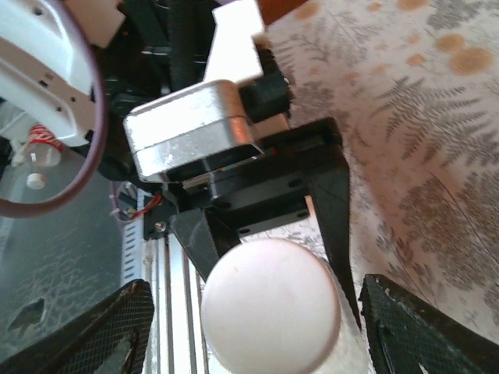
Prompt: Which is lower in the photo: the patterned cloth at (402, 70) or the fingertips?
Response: the fingertips

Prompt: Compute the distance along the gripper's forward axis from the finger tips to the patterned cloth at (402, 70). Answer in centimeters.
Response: 33.3 centimeters

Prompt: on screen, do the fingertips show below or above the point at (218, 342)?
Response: above

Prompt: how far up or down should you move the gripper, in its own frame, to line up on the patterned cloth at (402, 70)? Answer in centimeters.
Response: up by 3.5 centimeters

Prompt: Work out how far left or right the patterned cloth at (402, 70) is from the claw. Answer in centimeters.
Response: right by 18.7 centimeters

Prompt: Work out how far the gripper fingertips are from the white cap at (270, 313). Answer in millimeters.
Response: 16 millimeters

